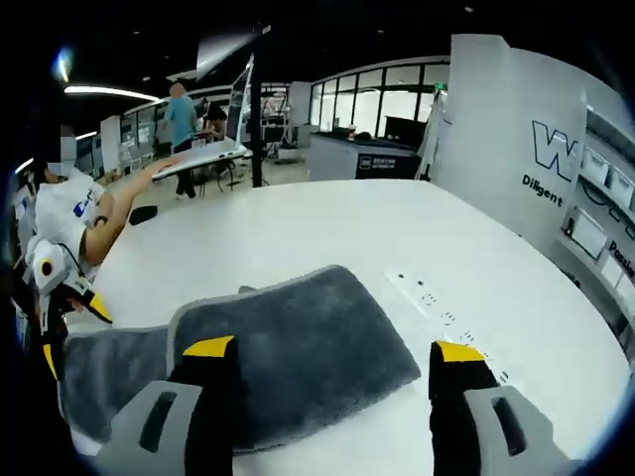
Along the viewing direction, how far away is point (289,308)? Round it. 0.22 m
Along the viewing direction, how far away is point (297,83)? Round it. 4.81 m
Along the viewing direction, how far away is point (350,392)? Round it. 0.14 m
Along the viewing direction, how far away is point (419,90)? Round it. 2.52 m
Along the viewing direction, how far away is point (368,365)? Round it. 0.16 m
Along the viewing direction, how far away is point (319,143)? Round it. 2.47 m
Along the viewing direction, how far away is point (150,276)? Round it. 0.26 m
